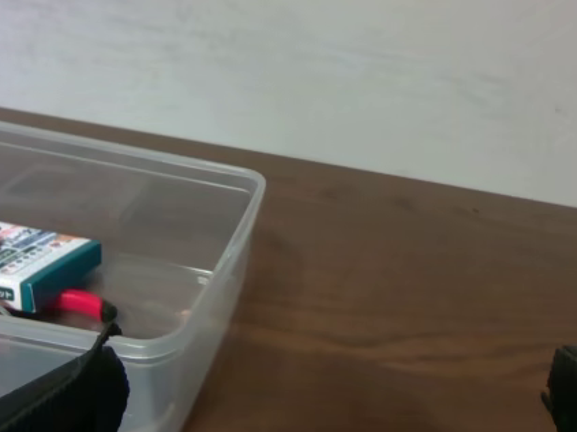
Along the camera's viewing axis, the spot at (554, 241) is fifty centimetres out.
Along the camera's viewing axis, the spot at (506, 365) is thirty-two centimetres out.
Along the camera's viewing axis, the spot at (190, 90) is sixty centimetres out.
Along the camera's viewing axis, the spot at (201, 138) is sixty-three centimetres out.
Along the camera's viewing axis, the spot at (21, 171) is thirty-eight centimetres out.
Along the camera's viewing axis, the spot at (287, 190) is fifty-four centimetres out.
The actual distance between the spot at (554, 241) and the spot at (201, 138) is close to forty-eight centimetres.
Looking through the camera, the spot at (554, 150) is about fifty-six centimetres away.
